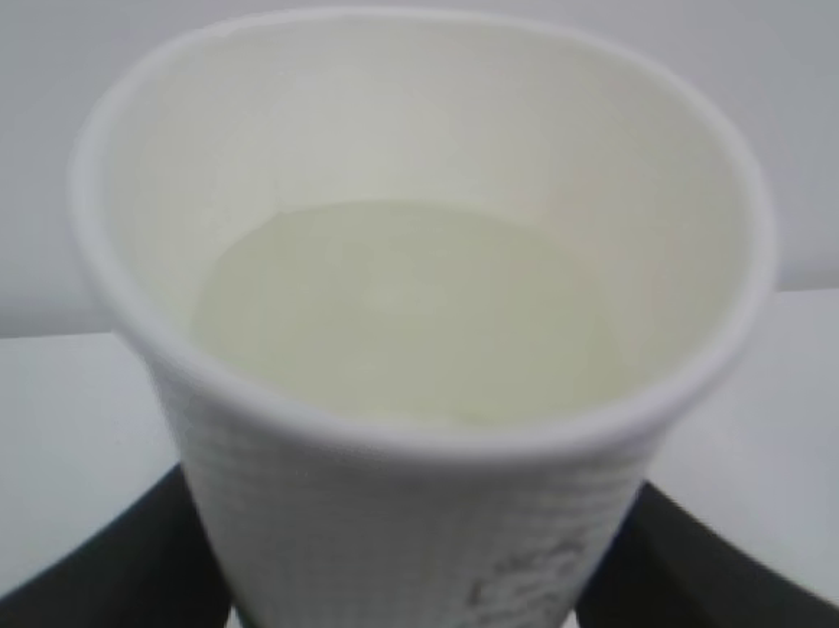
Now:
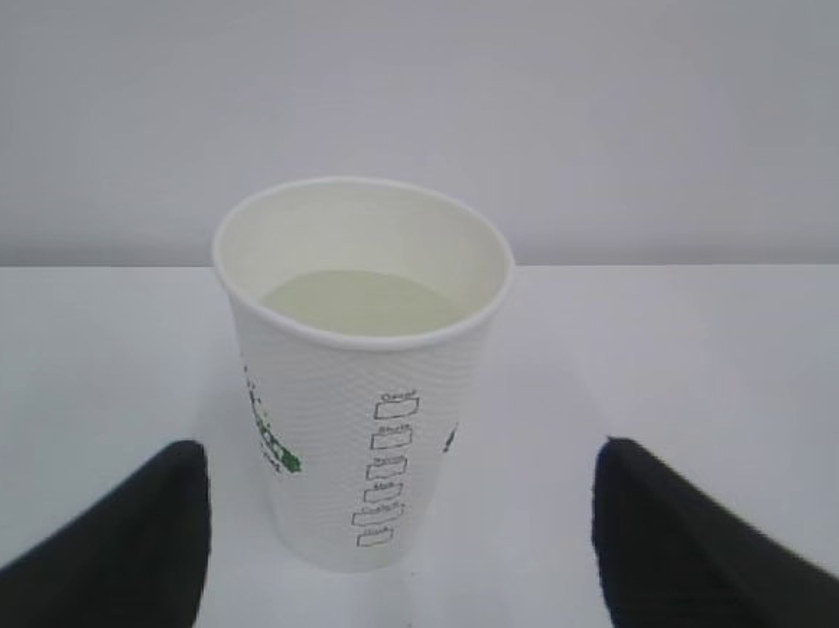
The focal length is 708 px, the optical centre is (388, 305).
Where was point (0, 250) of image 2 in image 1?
out of view
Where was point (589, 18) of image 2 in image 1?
[580, 19]
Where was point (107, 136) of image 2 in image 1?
[21, 173]
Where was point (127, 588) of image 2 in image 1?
on the gripper
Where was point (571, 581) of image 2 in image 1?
out of view
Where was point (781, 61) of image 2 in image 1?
[795, 62]
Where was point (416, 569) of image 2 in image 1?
out of view
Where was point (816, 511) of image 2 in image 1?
out of view
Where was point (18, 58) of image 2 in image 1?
out of view
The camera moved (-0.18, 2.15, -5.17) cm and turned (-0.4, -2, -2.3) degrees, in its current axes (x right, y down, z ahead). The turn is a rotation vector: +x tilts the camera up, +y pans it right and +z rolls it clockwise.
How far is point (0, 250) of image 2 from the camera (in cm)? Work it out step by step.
In image 1: out of view, so can't triangulate
Depth ~ 40.9 cm
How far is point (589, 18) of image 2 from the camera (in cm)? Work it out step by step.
In image 1: (580, 19)
Lens distortion: small
Without the rotation = (580, 19) rotated by (0.4, 2, 2.3) degrees = (619, 19)
Parallax in x = 619 - 589 = 30 px
Pixels from centre = 619 - 388 = 231 px
Depth = (focal length * move right - pixels from centre * move ahead) / parallax = (708 * (-0.18) - 231 * (-5.17)) / 30 = (-127.44 - (-1194.27)) / 30 = 1066.83 / 30 = 35.6 cm
